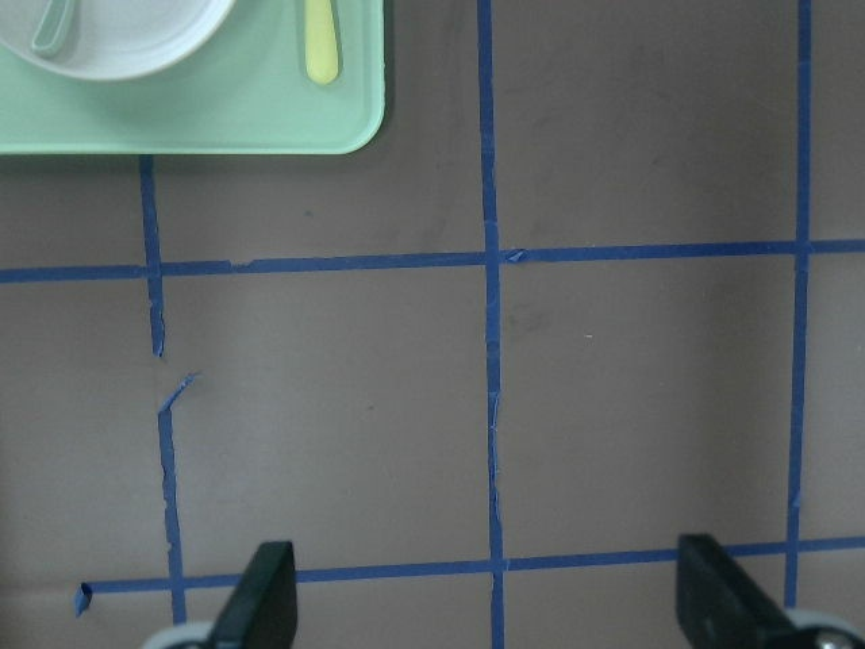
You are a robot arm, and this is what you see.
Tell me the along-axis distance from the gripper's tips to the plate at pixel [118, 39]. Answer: 29.2 cm
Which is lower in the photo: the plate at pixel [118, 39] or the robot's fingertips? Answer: the robot's fingertips
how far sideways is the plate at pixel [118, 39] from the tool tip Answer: 23.3 cm left
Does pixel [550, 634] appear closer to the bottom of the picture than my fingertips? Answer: yes
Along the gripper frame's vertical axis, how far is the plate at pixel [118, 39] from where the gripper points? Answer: 22.6 cm up
